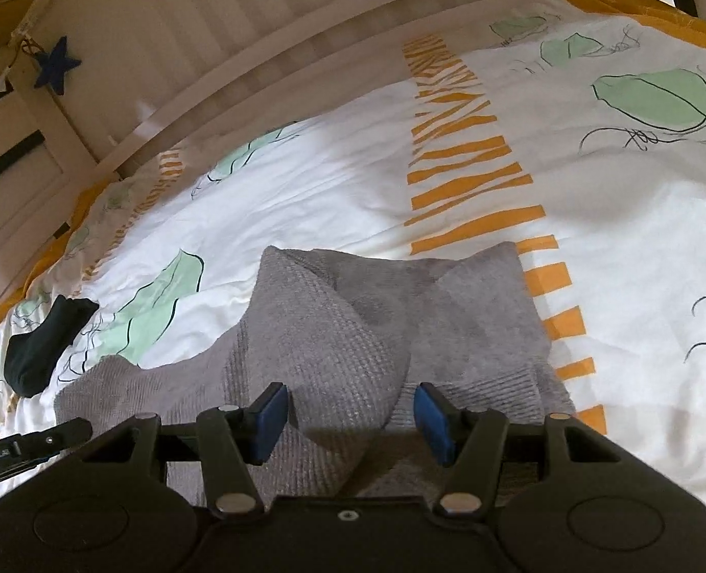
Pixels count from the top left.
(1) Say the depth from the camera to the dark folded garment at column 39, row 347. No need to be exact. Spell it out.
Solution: Twenty inches
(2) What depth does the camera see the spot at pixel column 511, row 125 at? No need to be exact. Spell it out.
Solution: Twelve inches
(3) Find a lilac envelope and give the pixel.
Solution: Not in the image
